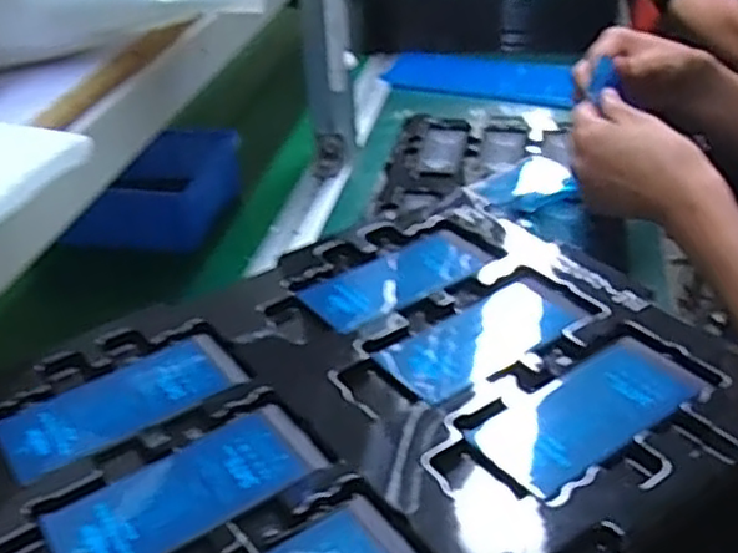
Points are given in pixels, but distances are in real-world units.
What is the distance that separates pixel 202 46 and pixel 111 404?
0.31 metres

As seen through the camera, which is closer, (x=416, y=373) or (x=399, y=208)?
(x=416, y=373)

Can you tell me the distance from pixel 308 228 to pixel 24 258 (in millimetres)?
405

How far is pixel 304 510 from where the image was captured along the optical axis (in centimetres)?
29.5

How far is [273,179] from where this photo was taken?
2.794 ft

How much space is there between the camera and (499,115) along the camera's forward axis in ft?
3.03

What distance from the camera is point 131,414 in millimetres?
342

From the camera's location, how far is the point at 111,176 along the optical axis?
0.45 metres

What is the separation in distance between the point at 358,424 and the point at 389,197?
481 mm

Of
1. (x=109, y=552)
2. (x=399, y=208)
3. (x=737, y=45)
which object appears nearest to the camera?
(x=109, y=552)

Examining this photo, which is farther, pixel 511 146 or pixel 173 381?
pixel 511 146

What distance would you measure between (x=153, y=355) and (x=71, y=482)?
8.1 cm

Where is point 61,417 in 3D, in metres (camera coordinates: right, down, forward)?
(-0.129, 0.059, 0.342)

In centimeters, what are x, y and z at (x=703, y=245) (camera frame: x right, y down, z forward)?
(22.3, -2.0, 55.6)

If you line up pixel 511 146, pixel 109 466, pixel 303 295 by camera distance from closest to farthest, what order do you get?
pixel 109 466 < pixel 303 295 < pixel 511 146

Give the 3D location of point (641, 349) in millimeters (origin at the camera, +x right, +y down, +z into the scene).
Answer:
(121, 32, 368)

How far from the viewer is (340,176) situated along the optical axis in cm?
84.6

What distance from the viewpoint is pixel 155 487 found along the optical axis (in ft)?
1.02

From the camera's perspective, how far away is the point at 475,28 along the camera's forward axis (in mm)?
1263

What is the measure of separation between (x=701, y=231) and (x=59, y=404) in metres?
0.42

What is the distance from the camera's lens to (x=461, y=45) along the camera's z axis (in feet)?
4.28

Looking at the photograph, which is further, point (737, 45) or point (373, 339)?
point (737, 45)

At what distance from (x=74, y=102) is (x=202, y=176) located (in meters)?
0.32
